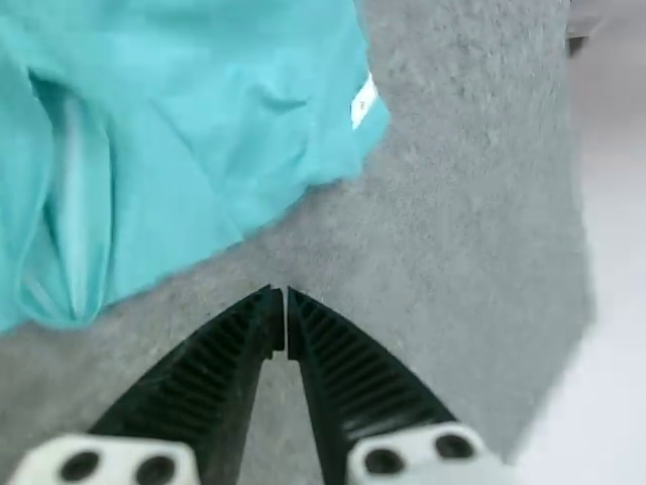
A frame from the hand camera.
Ranking the point at <81, 303> and the point at <378, 201> by depth, the farther comes out as the point at <378, 201>.
Comparing the point at <455, 224> with the point at <636, 285>, the nearer to the camera is the point at <455, 224>.
The point at <81, 303> and the point at <425, 144> are 9.1 in apart.
